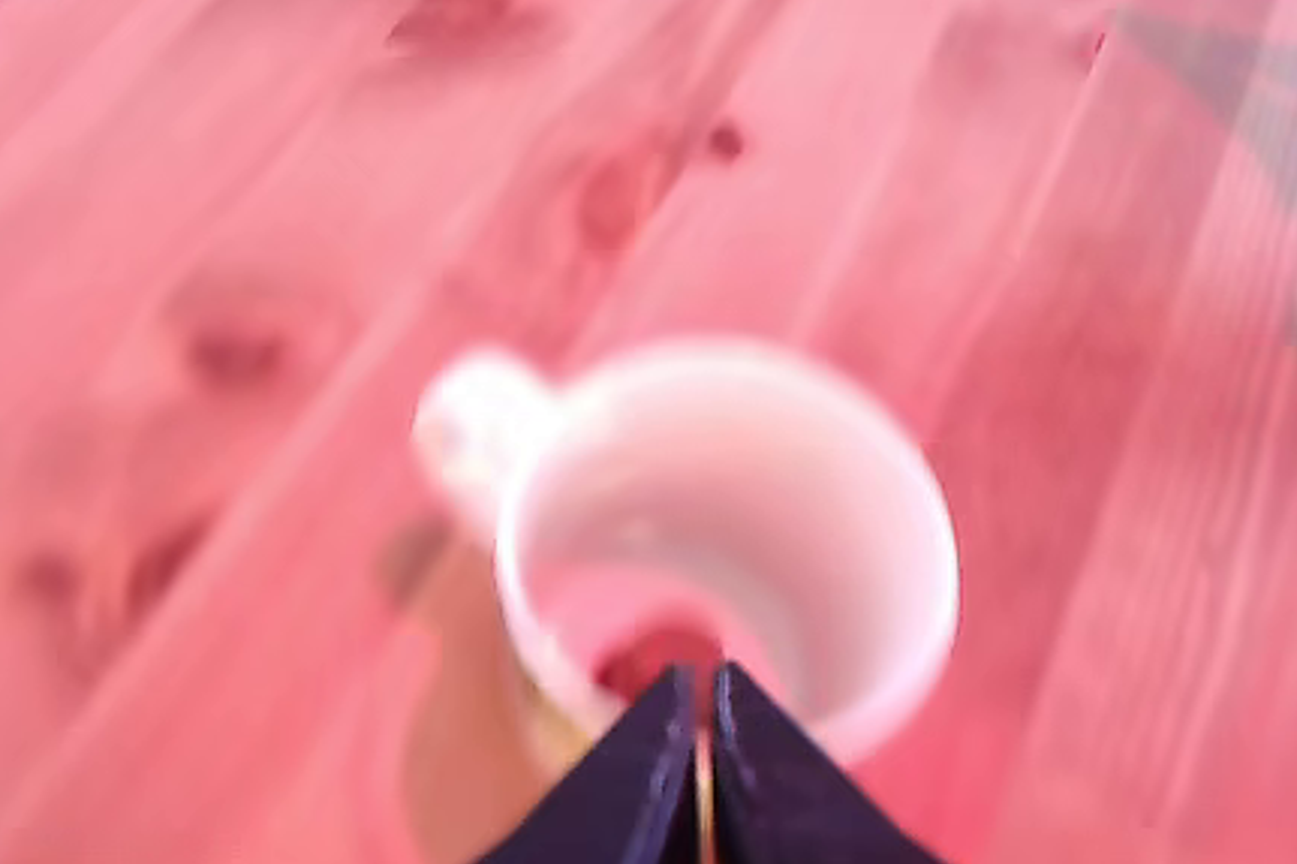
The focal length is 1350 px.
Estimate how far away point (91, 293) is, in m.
0.33
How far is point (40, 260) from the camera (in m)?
0.33
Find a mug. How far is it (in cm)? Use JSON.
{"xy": [717, 486], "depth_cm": 28.6}
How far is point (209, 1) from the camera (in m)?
0.38
